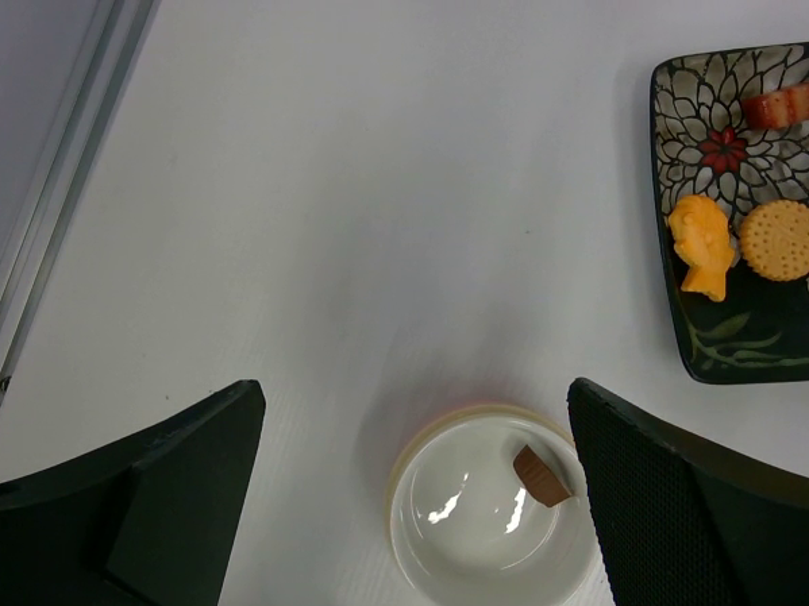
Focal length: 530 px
the orange biscuit at (781, 232) horizontal offset from tool tip: Right 21.7 cm.
L/R of the plate at (769, 334) w.r.t. gripper: Right.
TCP to the orange biscuit at (781, 232) along tool axis: 15.9 cm.
forward reach from the jaw tips to the plate at (769, 334): 11.7 cm.
